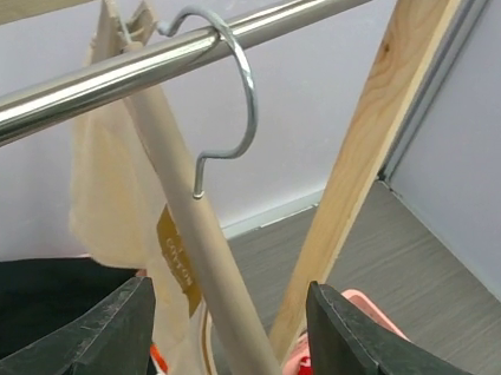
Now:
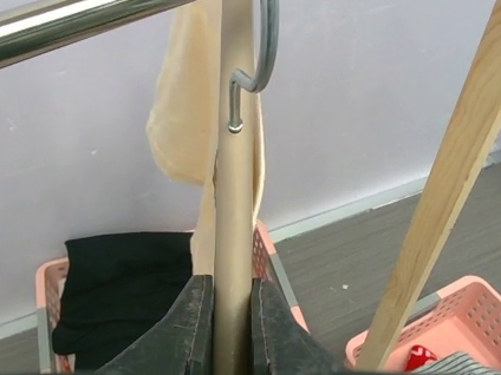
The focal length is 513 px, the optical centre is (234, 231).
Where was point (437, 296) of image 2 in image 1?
hidden
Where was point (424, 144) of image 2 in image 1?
[306, 166]
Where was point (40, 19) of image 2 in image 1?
out of view
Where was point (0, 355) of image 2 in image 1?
out of view
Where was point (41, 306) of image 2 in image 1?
out of view
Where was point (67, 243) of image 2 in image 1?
out of view
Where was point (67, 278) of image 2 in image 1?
out of view
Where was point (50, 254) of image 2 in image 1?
out of view
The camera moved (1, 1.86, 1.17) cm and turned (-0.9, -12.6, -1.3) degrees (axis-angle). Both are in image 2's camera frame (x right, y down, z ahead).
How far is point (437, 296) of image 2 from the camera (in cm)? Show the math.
In image 1: hidden, so can't triangulate
Estimated depth ≈ 61.7 cm
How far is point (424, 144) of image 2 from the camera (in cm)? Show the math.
In image 1: (306, 166)
Lens distortion: small
With the camera's turn undone = (306, 166) rotated by (0.9, 12.6, 1.3) degrees = (429, 157)
Disparity in y = 157 - 144 = 13 px
Pixels from centre = 157 - 231 = -74 px
Depth = (focal length * move down - pixels from centre * move ahead) / disparity = (513 * 1.86 - (-74) * 1.17) / 13 = (954.18 - (-86.58)) / 13 = 1040.76 / 13 = 80.1 cm
